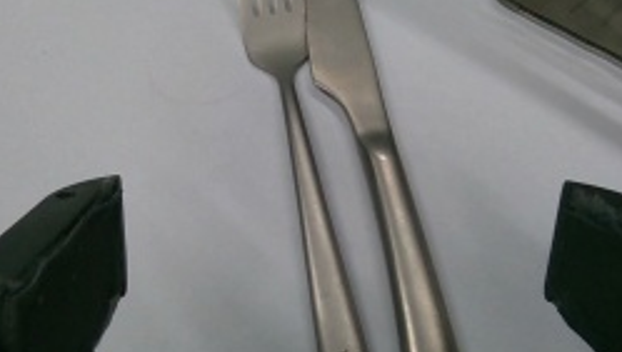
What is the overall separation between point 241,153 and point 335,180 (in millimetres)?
30

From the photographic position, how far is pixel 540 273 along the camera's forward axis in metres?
0.142

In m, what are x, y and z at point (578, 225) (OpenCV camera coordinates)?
(0.041, 0.008, 0.086)

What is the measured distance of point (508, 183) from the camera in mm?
156

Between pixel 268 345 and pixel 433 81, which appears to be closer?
pixel 268 345

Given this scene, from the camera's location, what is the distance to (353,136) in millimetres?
166

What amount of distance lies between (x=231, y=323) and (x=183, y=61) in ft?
0.308

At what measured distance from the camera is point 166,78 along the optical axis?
0.181 m

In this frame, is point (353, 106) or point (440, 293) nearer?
point (440, 293)

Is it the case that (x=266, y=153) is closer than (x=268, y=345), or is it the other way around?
(x=268, y=345)

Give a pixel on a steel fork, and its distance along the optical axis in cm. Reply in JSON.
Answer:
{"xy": [278, 28], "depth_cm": 19.1}

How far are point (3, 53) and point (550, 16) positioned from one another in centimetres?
19.3

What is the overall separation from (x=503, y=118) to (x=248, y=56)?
3.34 inches

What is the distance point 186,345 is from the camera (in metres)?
0.134

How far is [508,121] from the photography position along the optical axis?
0.550 ft

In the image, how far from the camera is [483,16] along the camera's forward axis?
0.631 feet

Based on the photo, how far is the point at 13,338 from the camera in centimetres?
6.0

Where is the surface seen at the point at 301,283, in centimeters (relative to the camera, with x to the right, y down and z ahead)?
(-0.3, 2.8, 14.2)
